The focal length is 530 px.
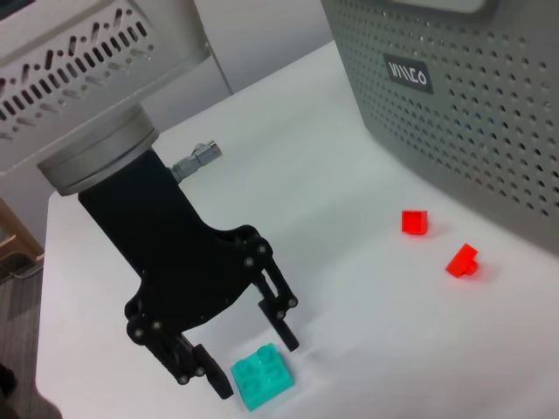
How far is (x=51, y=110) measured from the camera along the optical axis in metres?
0.194

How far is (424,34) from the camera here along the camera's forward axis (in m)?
0.304

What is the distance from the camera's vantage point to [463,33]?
27.3 centimetres

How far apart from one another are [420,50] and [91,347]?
0.330 meters

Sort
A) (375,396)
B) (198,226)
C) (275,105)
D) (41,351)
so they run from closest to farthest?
(198,226)
(375,396)
(41,351)
(275,105)

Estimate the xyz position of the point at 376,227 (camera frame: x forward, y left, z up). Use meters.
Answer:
(0.407, -0.070, -0.011)

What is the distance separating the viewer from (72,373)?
40.8cm

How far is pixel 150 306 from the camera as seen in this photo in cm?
25.0

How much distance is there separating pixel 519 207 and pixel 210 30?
574mm

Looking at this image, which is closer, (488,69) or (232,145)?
(488,69)

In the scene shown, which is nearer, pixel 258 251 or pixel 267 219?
pixel 258 251

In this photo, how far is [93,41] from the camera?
0.620 feet

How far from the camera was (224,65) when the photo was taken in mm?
798

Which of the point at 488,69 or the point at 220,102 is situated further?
the point at 220,102

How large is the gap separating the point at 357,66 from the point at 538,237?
0.197 meters

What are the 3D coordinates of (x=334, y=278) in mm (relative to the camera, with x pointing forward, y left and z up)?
(380, -36, -47)

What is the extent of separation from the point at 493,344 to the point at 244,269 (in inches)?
5.68

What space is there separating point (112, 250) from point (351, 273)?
27.2 centimetres

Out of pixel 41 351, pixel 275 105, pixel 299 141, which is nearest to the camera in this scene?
pixel 41 351

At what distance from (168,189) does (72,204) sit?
48.4cm

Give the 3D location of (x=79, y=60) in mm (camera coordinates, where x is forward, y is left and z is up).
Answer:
(190, 73, 54)

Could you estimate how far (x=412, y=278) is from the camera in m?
0.351

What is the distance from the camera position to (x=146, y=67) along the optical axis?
19.9 cm
